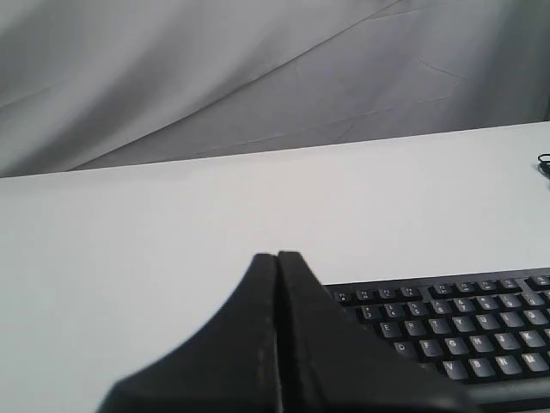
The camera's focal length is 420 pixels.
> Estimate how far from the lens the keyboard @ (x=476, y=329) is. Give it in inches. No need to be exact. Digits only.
13
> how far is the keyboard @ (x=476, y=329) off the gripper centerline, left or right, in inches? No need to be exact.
right by 6
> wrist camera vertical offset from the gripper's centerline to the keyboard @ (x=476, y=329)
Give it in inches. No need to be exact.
down by 6
